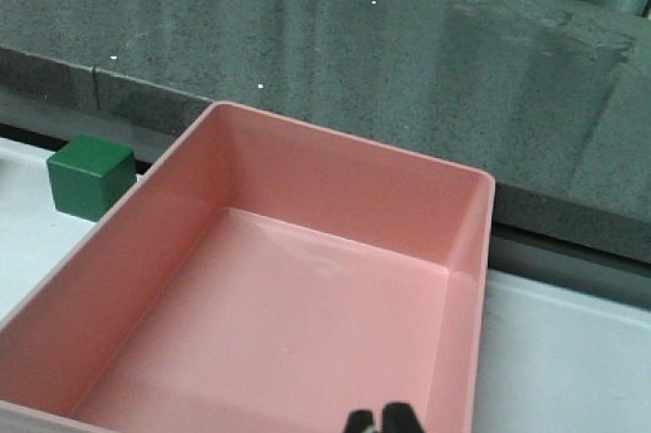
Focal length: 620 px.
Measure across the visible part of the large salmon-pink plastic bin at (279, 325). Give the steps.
True size ~ 23.9 cm
Edge pixels: (40, 283), (473, 400)
Size in the image = sqrt((473 - 40)**2 + (400 - 283)**2) = 449 px
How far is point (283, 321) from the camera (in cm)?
47.4
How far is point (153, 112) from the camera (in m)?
0.54
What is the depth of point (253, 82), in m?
0.56
